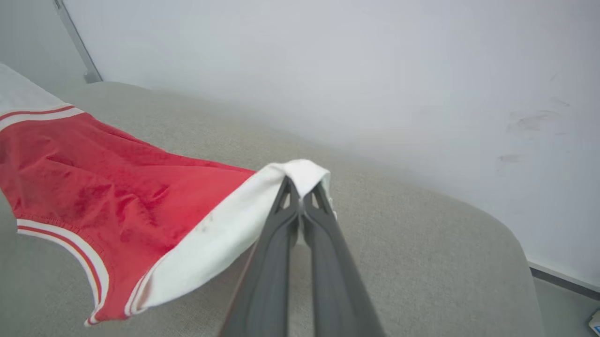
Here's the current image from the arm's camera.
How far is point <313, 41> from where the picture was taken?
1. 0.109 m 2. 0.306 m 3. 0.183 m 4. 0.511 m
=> 4. 0.511 m
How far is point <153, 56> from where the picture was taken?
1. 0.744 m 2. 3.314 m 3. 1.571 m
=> 1. 0.744 m
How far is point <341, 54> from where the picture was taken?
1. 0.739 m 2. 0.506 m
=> 2. 0.506 m
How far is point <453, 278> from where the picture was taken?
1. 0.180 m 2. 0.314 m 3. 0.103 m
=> 2. 0.314 m
